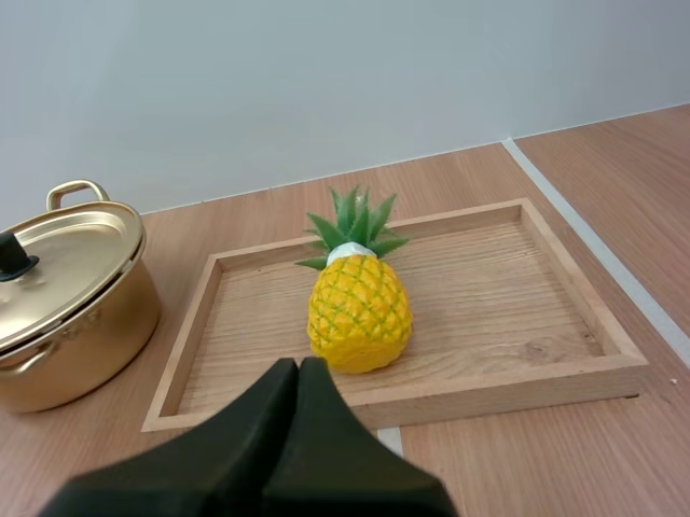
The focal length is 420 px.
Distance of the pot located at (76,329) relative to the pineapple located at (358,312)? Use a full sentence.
The pineapple located at (358,312) and the pot located at (76,329) are 0.178 m apart.
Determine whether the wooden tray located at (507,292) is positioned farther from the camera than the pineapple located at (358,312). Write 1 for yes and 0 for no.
1
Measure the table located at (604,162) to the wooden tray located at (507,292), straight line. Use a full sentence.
Taking depth into account, the table located at (604,162) and the wooden tray located at (507,292) are 0.204 m apart.
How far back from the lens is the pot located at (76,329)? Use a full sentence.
The distance between the camera and the pot located at (76,329) comes out to 0.253 m.
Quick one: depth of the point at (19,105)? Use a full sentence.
The point at (19,105) appears at a camera distance of 0.405 m.
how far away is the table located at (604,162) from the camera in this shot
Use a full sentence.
The z-distance from the camera to the table located at (604,162) is 0.379 m.
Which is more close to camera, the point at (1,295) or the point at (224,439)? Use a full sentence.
Checking the point at (1,295) against the point at (224,439), the one with less depth is the point at (224,439).
